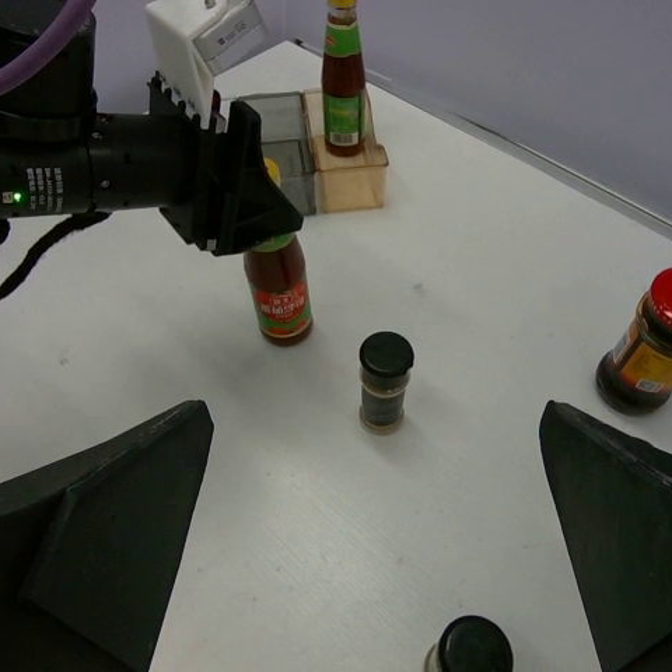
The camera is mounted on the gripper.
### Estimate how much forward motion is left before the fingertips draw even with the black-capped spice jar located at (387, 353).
6.9 inches.

